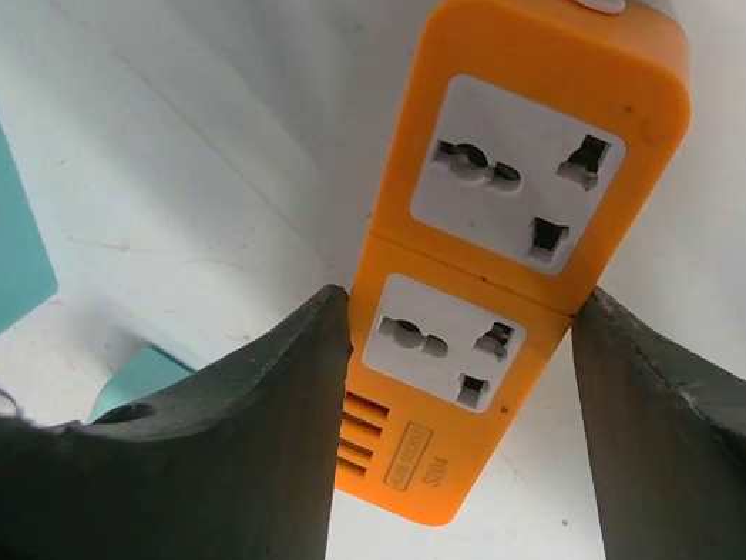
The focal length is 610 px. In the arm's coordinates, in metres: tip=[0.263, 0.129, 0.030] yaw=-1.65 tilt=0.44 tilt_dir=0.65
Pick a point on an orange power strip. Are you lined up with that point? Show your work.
Orange power strip: at (541, 126)
Spot straight below the gripper: (462, 299)
Offset right in the picture ~ 0.019 m
Offset up in the picture ~ 0.053 m
Picture right, in the arm's axes = (cos(yaw), sin(yaw)) = (cos(-1.65), sin(-1.65)) = (-0.079, -0.997)
Picture up, in the arm's axes = (-sin(yaw), cos(yaw)) = (0.997, -0.079)
Move = offset right * picture right + offset up * picture up = 0.019 * (-0.079, -0.997) + 0.053 * (0.997, -0.079) = (0.051, -0.023) m
Target = tip + move = (0.263, 0.129) + (0.051, -0.023) = (0.314, 0.106) m
Length of the move = sqrt(0.051**2 + (-0.023)**2) = 0.056 m
Lined up (within 0.02 m)? 0.056 >= 0.02, so no
